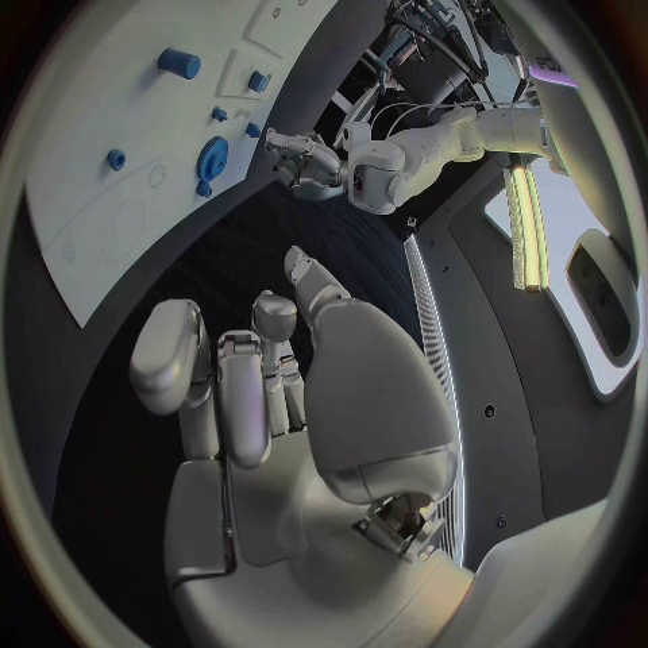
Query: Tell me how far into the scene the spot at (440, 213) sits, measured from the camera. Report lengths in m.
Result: approximately 2.18 m
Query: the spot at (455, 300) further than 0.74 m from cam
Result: yes
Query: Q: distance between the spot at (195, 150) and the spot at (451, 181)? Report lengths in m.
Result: approximately 3.23 m
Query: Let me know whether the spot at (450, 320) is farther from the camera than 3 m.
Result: no
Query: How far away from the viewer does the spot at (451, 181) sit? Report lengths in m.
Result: approximately 2.00 m
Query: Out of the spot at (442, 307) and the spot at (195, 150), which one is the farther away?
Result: the spot at (442, 307)
